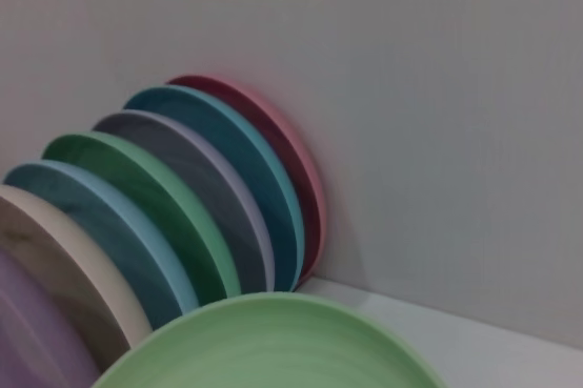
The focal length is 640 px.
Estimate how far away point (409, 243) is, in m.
0.474
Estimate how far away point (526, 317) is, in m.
0.452
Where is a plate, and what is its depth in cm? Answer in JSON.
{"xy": [108, 157], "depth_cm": 39.1}
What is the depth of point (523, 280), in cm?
43.4
